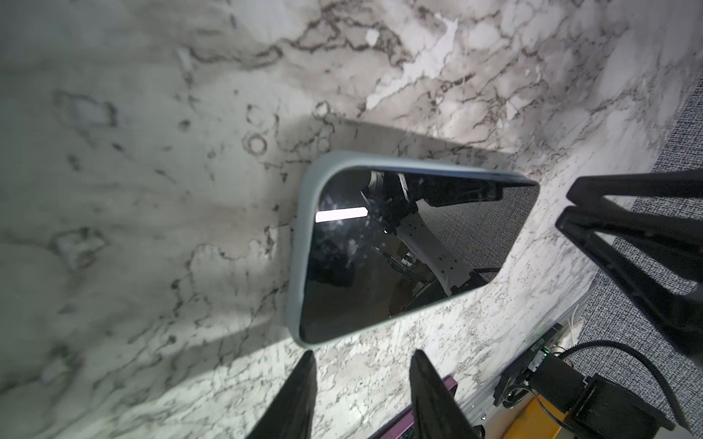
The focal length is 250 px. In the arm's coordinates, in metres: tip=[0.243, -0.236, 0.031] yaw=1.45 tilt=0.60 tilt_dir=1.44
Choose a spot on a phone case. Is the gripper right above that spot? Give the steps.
Phone case: pixel (302, 243)
Going straight down, the gripper lands at: (337, 336)
Gap right in the picture ≈ -0.011 m
Gap up in the picture ≈ 0.046 m
Picture right, in the arm's axes = (cos(yaw), sin(yaw)) = (cos(1.45), sin(1.45)) = (0.121, 0.993)
Picture up, in the arm's axes = (-sin(yaw), cos(yaw)) = (-0.993, 0.121)
Move = gap right × picture right + gap up × picture up = -0.011 × (0.121, 0.993) + 0.046 × (-0.993, 0.121) = (-0.047, -0.005) m
New position = tip + move = (0.243, -0.236) + (-0.047, -0.005) = (0.196, -0.241) m
Length of the move = √((-0.047)² + (-0.005)²) = 0.047 m
Lined up (within 0.02 m)? 0.047 ≥ 0.02, so no
